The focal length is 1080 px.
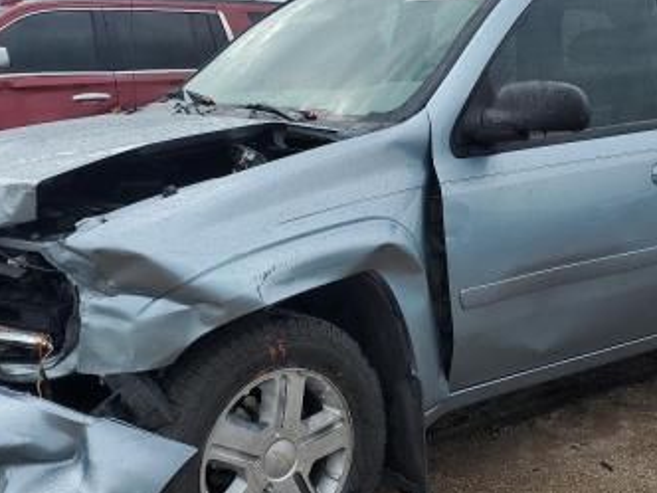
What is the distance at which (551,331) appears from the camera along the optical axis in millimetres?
3598

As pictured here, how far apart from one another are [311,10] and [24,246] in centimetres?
190

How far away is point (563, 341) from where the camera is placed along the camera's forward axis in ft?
12.0

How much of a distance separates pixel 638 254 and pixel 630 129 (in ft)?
1.46

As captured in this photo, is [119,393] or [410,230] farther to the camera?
[410,230]

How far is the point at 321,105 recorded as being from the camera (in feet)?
11.8

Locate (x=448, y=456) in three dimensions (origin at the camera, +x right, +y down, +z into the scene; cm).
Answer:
(45, 79, 401)

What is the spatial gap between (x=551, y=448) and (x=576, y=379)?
2.89 feet

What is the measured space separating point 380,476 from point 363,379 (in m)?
0.36

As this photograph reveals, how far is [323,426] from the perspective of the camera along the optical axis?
3.02 metres

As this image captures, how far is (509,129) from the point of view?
10.7 feet

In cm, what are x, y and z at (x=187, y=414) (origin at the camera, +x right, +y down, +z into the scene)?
(-35, 42, 270)

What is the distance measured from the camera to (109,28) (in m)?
8.14

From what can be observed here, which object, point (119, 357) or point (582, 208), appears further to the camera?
point (582, 208)

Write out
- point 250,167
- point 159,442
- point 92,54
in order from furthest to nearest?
point 92,54, point 250,167, point 159,442

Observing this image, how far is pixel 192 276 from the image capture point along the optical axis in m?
2.68

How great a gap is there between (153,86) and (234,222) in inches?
222

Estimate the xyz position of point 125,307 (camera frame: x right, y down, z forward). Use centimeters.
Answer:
(-49, 15, 262)

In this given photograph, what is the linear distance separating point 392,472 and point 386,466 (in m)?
0.04

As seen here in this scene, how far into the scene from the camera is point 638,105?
388 cm

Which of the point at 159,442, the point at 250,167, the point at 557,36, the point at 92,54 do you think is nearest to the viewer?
the point at 159,442

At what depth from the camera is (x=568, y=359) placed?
147 inches
